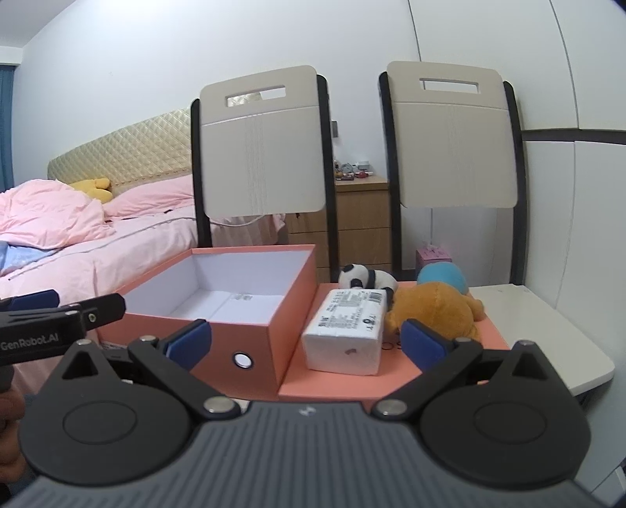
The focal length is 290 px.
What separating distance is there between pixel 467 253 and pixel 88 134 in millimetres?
2319

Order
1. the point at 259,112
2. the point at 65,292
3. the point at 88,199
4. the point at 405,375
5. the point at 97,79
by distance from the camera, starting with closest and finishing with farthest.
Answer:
the point at 405,375
the point at 65,292
the point at 259,112
the point at 88,199
the point at 97,79

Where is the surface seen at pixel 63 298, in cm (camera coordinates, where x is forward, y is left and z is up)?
(33.0, 36.7, -7.1)

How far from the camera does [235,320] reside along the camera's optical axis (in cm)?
55.0

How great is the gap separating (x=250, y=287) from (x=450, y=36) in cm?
113.1

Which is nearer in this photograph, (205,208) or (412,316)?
(412,316)

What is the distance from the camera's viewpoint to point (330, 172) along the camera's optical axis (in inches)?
23.39

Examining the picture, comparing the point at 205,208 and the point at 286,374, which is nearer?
the point at 286,374

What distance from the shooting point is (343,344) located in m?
0.313

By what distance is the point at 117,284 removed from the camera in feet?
1.416

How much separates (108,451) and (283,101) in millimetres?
662

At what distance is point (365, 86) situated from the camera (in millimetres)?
1273

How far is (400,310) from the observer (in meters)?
0.362

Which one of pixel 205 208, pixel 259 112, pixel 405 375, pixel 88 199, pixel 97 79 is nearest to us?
pixel 405 375

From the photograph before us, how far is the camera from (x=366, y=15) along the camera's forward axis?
1139 mm

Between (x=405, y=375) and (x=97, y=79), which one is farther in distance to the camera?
(x=97, y=79)

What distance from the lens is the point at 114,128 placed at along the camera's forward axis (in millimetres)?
1456

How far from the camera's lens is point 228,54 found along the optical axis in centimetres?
128.6

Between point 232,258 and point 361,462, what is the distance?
2.080ft

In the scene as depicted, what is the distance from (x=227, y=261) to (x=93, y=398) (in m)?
0.621

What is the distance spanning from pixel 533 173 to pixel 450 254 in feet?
2.397

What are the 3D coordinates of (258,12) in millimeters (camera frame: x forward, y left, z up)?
(1197, 255, 1331)

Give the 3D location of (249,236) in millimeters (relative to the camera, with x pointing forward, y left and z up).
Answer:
(1014, 193, 56)
